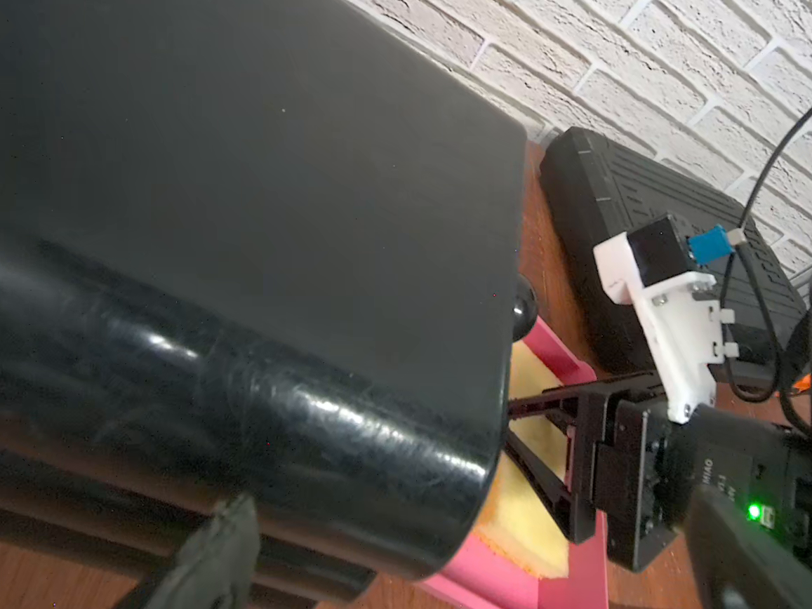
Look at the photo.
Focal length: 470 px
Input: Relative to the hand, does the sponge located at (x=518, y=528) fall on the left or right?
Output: right
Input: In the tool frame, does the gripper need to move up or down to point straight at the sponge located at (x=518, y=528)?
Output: down
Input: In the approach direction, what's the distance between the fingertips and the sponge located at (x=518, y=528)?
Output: 0.11 meters
